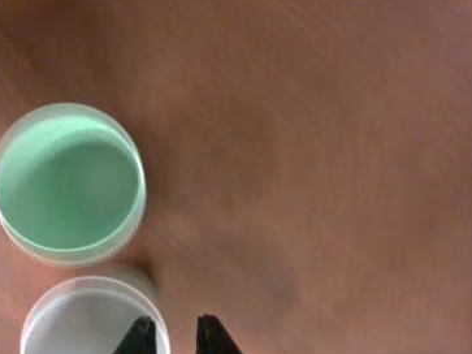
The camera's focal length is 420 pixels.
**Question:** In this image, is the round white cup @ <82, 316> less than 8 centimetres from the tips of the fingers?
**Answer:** No

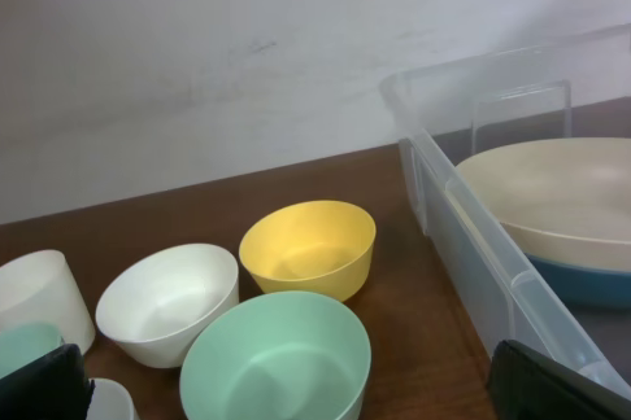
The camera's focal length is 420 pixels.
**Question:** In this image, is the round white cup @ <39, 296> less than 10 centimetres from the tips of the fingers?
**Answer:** No

